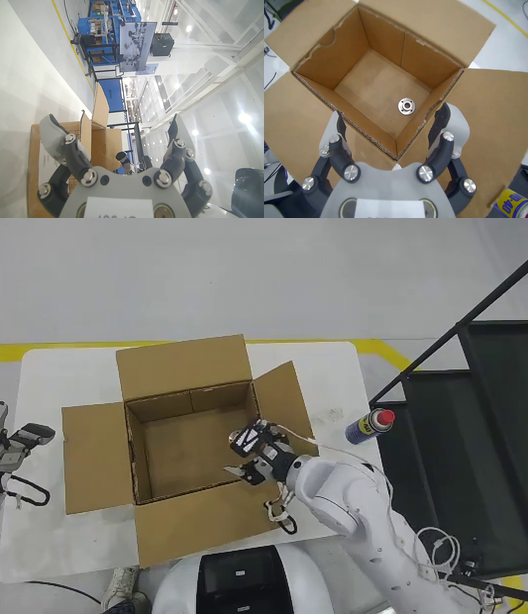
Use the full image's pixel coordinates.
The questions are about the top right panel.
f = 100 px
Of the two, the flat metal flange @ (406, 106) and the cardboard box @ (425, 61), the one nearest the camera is the cardboard box.
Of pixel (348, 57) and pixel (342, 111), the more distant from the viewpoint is pixel (348, 57).
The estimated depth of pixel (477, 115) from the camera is 0.14 metres.
